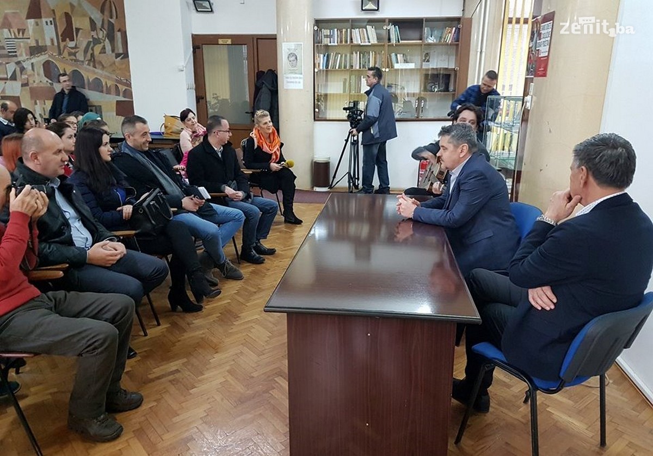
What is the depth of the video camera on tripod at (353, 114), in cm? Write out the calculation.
Edge pixels: (349, 102), (359, 124)
Physical span ≈ 34.2 cm
Apparent span = √((359 − 349)² + (124 − 102)²) = 24 px
Focal length ≈ 460 px
Depth = focal length × physical span / apparent span = 460 × 34.2 / 24 = 655.5 cm
